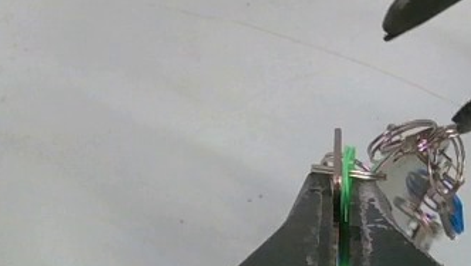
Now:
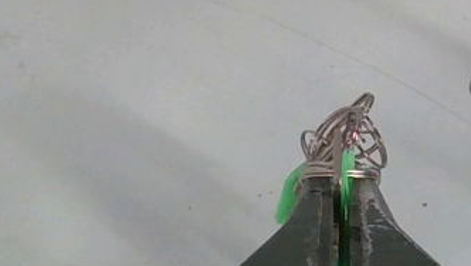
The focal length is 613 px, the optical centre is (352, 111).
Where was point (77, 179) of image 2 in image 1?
[69, 206]
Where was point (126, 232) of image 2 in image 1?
[122, 252]
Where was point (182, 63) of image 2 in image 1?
[161, 77]
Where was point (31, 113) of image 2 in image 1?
[18, 145]
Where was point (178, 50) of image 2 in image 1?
[155, 65]
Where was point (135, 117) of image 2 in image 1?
[120, 137]
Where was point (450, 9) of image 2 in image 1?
out of view
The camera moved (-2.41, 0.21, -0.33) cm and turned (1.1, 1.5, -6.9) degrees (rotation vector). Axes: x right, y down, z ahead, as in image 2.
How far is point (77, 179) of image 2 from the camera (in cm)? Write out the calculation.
In image 1: (69, 206)
Lens distortion: small
Corrected for the turn = (69, 206) rotated by (-1.1, -1.5, 6.9) degrees = (38, 183)
Disparity in x = 38 - 77 = -39 px
Pixels from centre = 38 - 352 = -314 px
Depth = (focal length * move right - pixels from centre * move ahead) / disparity = (613 * (-2.41) - (-314) * (-0.33)) / (-39) = (-1477.33 - 103.62) / (-39) = -1580.95 / (-39) = 40.5 cm
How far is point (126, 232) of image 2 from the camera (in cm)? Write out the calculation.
In image 1: (122, 252)
Lens distortion: small
Corrected for the turn = (122, 252) rotated by (-1.1, -1.5, 6.9) degrees = (86, 236)
Disparity in x = 86 - 126 = -40 px
Pixels from centre = 86 - 352 = -266 px
Depth = (focal length * move right - pixels from centre * move ahead) / disparity = (613 * (-2.41) - (-266) * (-0.33)) / (-40) = (-1477.33 - 87.78) / (-40) = -1565.11 / (-40) = 39.1 cm
